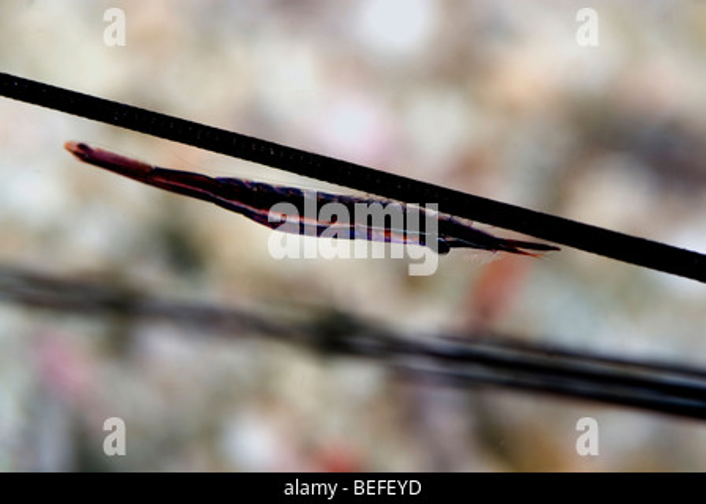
Prompt: From where this photo was taken, how far away is the translucent shrimp? In centimetres, please. Round it.
Response: 6

